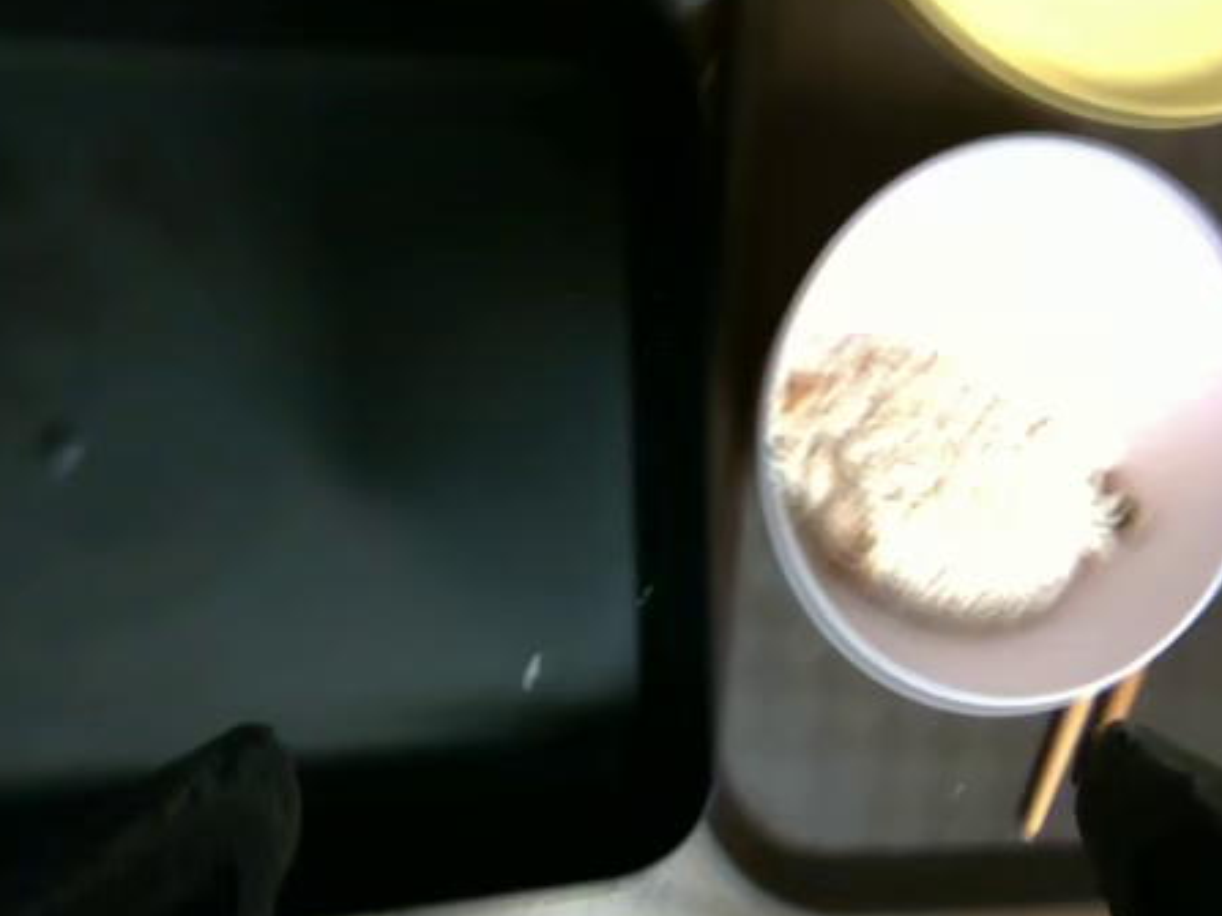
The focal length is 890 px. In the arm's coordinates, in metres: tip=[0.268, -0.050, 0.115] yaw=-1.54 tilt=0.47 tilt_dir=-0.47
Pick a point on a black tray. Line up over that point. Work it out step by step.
Black tray: pixel (258, 258)
Where the gripper would land: (557, 569)
Offset right in the picture ≈ -0.067 m
Offset up in the picture ≈ 0.071 m
Picture right, in the arm's axes = (cos(yaw), sin(yaw)) = (cos(-1.54), sin(-1.54)) = (0.031, -1.000)
Picture up, in the arm's axes = (-sin(yaw), cos(yaw)) = (1.000, 0.031)
Move = offset right × picture right + offset up × picture up = -0.067 × (0.031, -1.000) + 0.071 × (1.000, 0.031) = (0.069, 0.069) m
Goal = tip + move = (0.268, -0.050) + (0.069, 0.069) = (0.337, 0.019) m
Length of the move = √(0.069² + 0.069²) = 0.098 m
Lined up already (within 0.02 m)? 0.098 ≥ 0.02, so no
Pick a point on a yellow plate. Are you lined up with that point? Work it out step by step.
Yellow plate: pixel (1141, 42)
Where the gripper would land: (557, 569)
Offset right in the picture ≈ 0.152 m
Offset up in the picture ≈ 0.138 m
Picture right, in the arm's axes = (cos(yaw), sin(yaw)) = (cos(-1.54), sin(-1.54)) = (0.031, -1.000)
Picture up, in the arm's axes = (-sin(yaw), cos(yaw)) = (1.000, 0.031)
Move = offset right × picture right + offset up × picture up = 0.152 × (0.031, -1.000) + 0.138 × (1.000, 0.031) = (0.143, -0.148) m
Goal = tip + move = (0.268, -0.050) + (0.143, -0.148) = (0.411, -0.198) m
Length of the move = √(0.143² + (-0.148)²) = 0.206 m
Lined up (within 0.02 m)? 0.206 ≥ 0.02, so no
